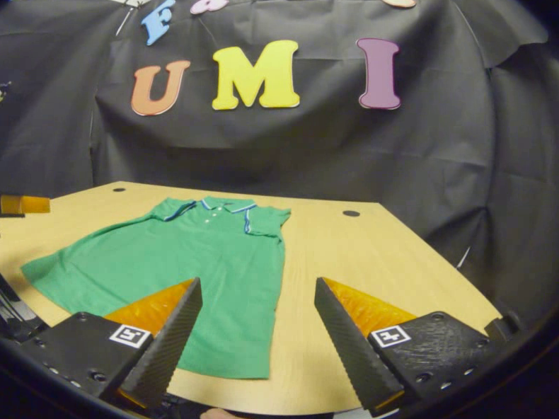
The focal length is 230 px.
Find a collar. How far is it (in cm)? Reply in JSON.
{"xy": [237, 206], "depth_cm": 66.4}
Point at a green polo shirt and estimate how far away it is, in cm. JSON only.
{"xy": [211, 238], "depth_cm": 46.6}
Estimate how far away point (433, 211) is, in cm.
60.1
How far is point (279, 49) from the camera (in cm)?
72.2
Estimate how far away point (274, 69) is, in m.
0.746
